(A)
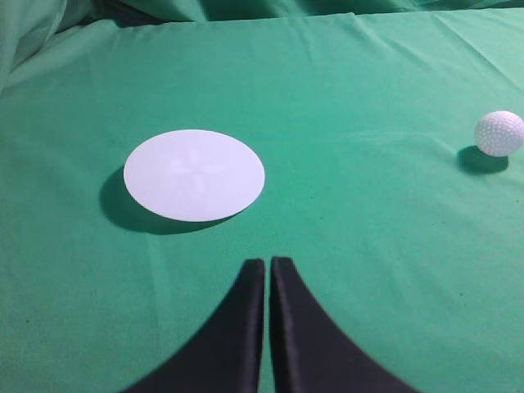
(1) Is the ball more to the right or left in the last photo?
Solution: right
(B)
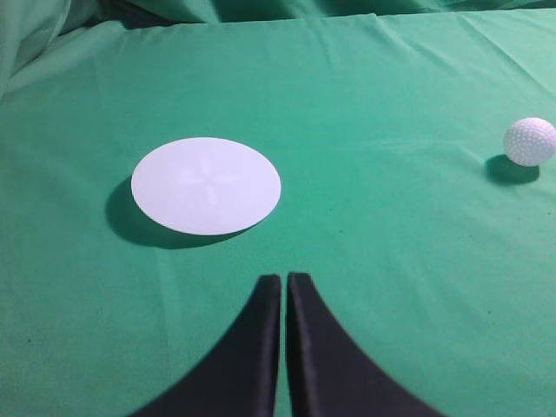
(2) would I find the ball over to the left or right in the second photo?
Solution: right
